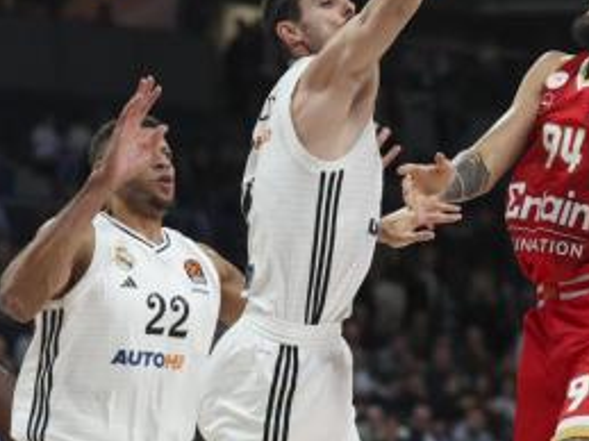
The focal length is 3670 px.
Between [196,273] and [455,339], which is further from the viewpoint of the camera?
[455,339]

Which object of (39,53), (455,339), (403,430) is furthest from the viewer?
(39,53)

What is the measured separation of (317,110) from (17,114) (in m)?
34.3

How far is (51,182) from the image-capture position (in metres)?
38.1

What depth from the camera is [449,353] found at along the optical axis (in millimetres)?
33631

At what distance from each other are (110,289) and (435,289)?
24818 mm

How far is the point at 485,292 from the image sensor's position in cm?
3788

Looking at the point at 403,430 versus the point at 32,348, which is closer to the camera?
the point at 32,348

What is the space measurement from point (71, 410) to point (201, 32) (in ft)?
120

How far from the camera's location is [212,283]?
13.7 metres

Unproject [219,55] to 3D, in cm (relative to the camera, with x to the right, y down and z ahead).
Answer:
(-101, -221, 4928)

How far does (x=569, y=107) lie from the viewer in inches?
489

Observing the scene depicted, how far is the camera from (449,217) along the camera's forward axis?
39.9ft

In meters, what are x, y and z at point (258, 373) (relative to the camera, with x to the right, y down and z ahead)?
(-0.12, 0.49, 11.66)

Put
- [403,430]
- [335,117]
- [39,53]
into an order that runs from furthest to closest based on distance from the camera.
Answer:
[39,53]
[403,430]
[335,117]

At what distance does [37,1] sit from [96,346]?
3506cm

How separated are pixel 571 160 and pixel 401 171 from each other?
592 mm

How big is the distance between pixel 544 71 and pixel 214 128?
3263 cm

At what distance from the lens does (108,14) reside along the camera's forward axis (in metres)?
47.8

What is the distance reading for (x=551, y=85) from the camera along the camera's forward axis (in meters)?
12.7

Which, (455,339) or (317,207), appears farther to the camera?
(455,339)

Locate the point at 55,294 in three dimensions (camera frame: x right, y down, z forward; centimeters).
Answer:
(-82, 25, 1272)

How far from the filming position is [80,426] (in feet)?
41.7
